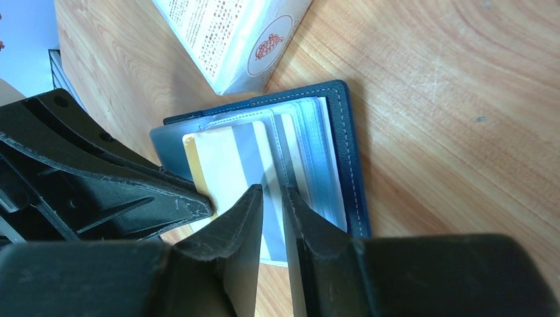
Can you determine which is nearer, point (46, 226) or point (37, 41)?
point (46, 226)

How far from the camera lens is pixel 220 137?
0.159 m

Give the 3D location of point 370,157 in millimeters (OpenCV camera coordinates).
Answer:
(41, 0, 126)

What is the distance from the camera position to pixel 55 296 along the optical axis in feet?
0.098

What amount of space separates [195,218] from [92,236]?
6.4 cm

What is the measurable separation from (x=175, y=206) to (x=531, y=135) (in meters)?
0.164

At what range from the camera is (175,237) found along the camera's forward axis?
1.028 feet

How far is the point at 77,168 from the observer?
14.9cm

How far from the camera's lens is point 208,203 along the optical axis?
0.168 m

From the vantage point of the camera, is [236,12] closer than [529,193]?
No

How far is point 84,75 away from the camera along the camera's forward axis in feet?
1.344

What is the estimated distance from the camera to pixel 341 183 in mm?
128

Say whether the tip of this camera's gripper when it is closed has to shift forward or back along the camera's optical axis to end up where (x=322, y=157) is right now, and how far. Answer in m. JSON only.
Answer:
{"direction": "back", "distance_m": 0.020}

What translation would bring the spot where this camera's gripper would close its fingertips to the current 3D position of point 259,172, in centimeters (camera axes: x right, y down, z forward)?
(-0.4, -1.0, 0.5)

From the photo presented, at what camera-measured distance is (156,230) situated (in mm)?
175

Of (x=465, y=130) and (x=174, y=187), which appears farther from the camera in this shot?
(x=174, y=187)

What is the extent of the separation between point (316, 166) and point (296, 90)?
0.037 metres

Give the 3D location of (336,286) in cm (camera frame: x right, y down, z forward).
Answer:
(1.0, 2.1, 4.7)

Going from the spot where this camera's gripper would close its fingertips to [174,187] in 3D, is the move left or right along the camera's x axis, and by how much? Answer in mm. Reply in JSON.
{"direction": "left", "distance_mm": 54}

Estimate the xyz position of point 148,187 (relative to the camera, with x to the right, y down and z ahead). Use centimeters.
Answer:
(-7.3, 1.7, 16.0)

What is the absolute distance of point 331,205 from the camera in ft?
0.439

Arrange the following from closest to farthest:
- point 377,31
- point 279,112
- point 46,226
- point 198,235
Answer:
point 198,235 < point 377,31 < point 279,112 < point 46,226

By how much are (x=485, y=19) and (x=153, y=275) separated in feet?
0.364

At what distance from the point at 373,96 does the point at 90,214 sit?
17.3 cm

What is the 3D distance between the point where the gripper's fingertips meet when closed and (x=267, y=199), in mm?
11

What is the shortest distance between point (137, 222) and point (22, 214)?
59 millimetres

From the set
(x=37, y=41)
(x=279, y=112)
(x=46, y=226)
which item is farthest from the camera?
(x=37, y=41)
